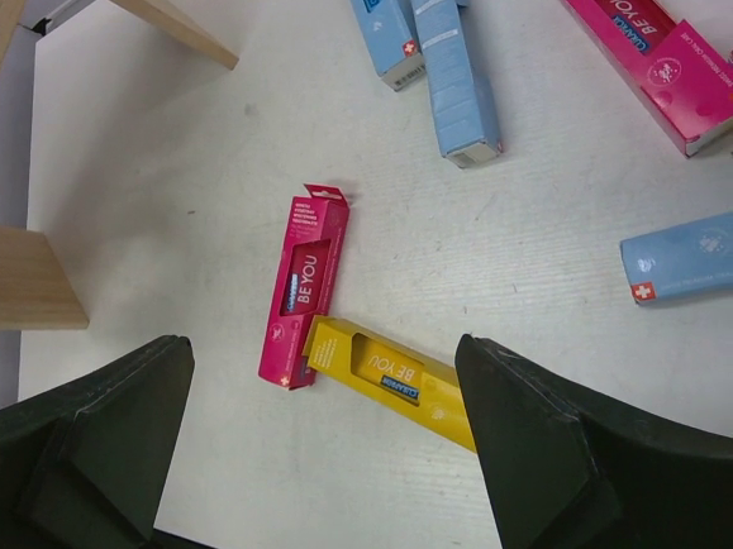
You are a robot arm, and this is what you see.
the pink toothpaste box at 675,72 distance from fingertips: 268 mm
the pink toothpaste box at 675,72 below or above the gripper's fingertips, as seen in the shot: above
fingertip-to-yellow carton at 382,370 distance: 234 mm
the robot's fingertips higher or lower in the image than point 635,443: higher
